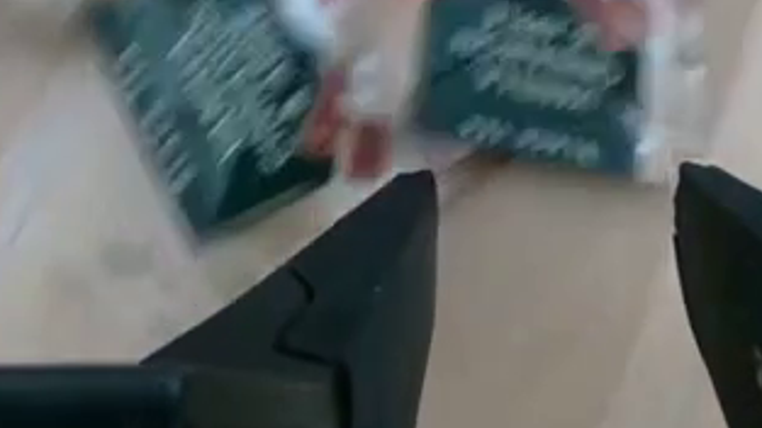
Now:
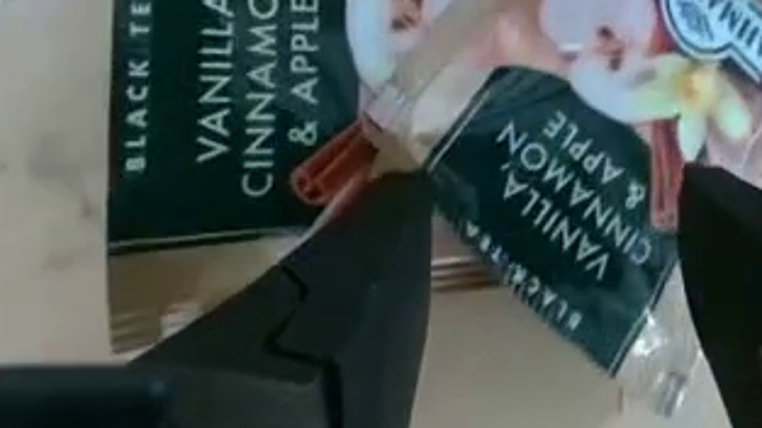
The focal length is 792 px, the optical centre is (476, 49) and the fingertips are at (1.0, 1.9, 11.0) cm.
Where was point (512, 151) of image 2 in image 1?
[467, 54]
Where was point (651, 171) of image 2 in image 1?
[586, 12]
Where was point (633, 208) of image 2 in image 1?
[584, 48]
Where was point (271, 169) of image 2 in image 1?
[282, 138]
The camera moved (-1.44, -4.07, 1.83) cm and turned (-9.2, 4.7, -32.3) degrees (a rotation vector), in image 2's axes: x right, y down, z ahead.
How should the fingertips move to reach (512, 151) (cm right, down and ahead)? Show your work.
Same point in image 1: (467, 54)
Lens distortion: small
Corrected for the turn = (467, 54) rotated by (9.2, -4.7, 32.3) degrees = (439, -92)
Disparity in y = -92 - 151 = -243 px
Pixels from centre = -92 - 49 = -141 px
Depth = (focal length * move down - pixels from centre * move ahead) / disparity = (792 * (-4.07) - (-141) * 1.83) / (-243) = (-3223.44 - (-258.03)) / (-243) = -2965.41 / (-243) = 12.2 cm
Right of the camera = (x - centre x) * depth / focal length = (512 - 476) * 12.2 / 792 = 0.6 cm
Down from the camera = (y - centre y) * depth / focal length = (151 - 49) * 12.2 / 792 = 1.6 cm
From the fingertips = (right, down, depth) - fingertips = (0.6, 1.6, 12.2) - (1.0, 1.9, 11.0) = (-0.4, -0.3, 1.2) cm
Between the fingers? maybe
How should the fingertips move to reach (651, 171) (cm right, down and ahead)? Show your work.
Same point in image 1: (586, 12)
Lens distortion: small
Corrected for the turn = (586, 12) rotated by (9.2, -4.7, 32.3) degrees = (563, -62)
Disparity in y = -62 - 171 = -233 px
Pixels from centre = -62 - 49 = -111 px
Depth = (focal length * move down - pixels from centre * move ahead) / disparity = (792 * (-4.07) - (-111) * 1.83) / (-233) = (-3223.44 - (-203.13)) / (-233) = -3020.31 / (-233) = 13.0 cm
Right of the camera = (x - centre x) * depth / focal length = (651 - 476) * 13.0 / 792 = 2.9 cm
Down from the camera = (y - centre y) * depth / focal length = (171 - 49) * 13.0 / 792 = 2.0 cm
From the fingertips = (right, down, depth) - fingertips = (2.9, 2.0, 13.0) - (1.0, 1.9, 11.0) = (1.9, 0.1, 2.0) cm
Between the fingers? no
